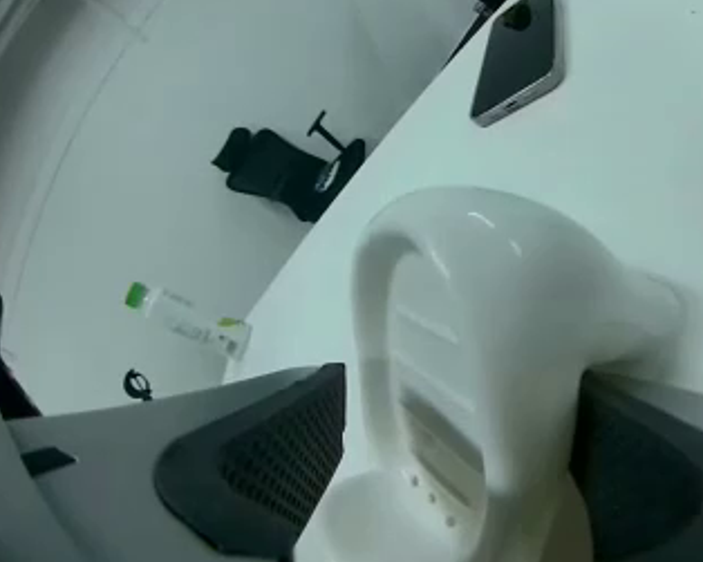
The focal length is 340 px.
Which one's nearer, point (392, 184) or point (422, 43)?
Going with point (392, 184).
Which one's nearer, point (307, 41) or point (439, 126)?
Going with point (439, 126).
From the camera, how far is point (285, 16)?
About 2.05 m.
